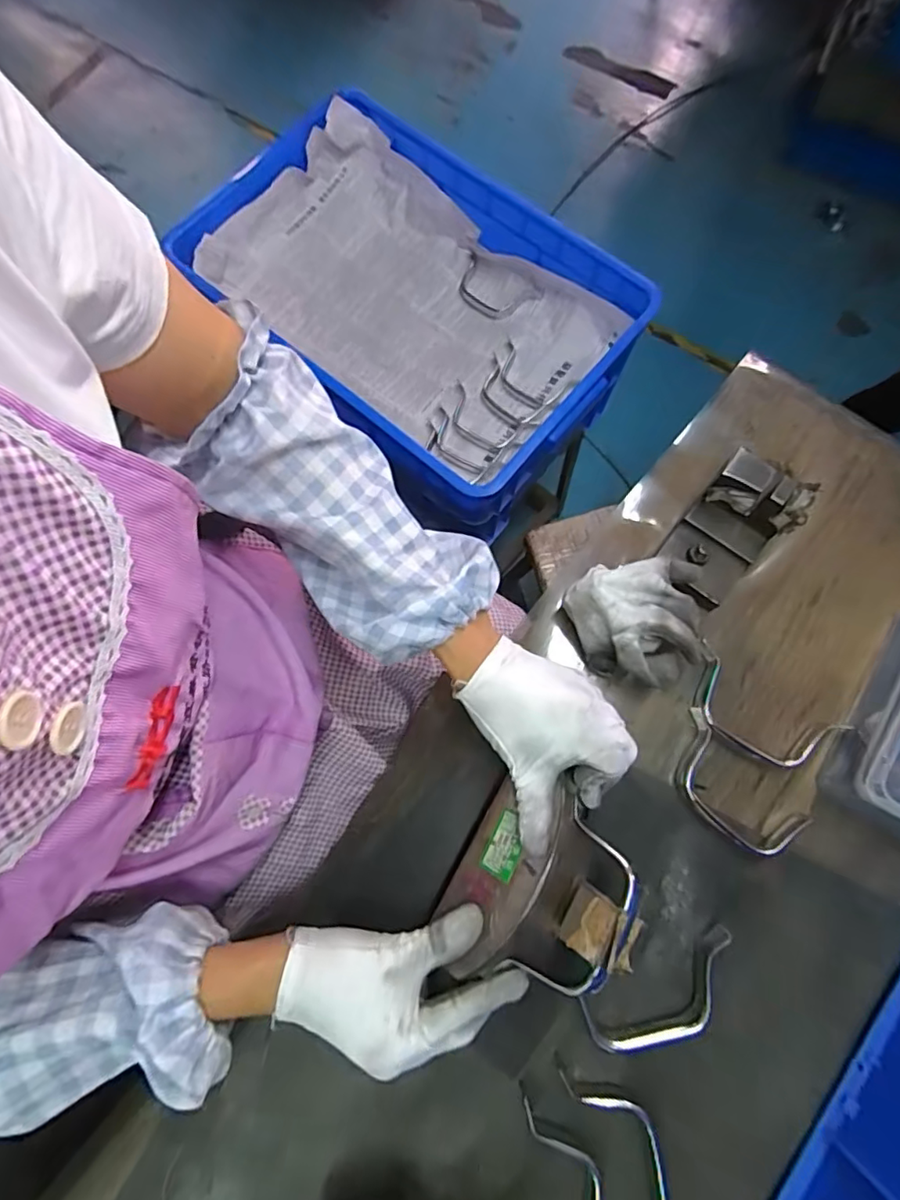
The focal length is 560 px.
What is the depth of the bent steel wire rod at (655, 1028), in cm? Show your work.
Endpoints: (584, 1021), (731, 941)
True span: about 11.2 cm
Span in pixels = sqrt((731 - 584)^2 + (1021 - 941)^2) = 167 px
Distance from the camera = focal length * true span / span in pixels = 560 * 11.2 / 167 = 37.6 cm
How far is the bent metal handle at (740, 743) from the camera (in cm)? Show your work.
Endpoints: (704, 651), (850, 729)
True span: about 12.2 cm
Span in pixels = sqrt((850 - 704)^2 + (729 - 651)^2) = 166 px
Distance from the camera = focal length * true span / span in pixels = 560 * 12.2 / 166 = 41.2 cm
